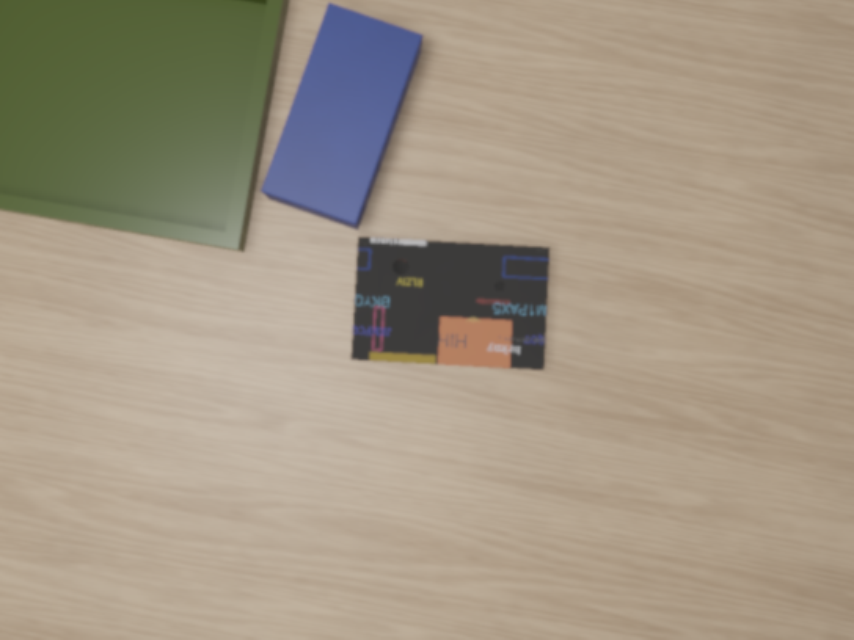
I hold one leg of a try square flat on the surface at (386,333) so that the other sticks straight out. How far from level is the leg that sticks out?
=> 90°
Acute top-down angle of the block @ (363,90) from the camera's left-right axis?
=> 71°
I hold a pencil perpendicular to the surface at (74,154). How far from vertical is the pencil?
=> 0°
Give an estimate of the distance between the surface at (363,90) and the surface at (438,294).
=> 0.10 m
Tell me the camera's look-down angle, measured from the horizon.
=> 88°
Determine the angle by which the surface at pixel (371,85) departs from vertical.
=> 90°
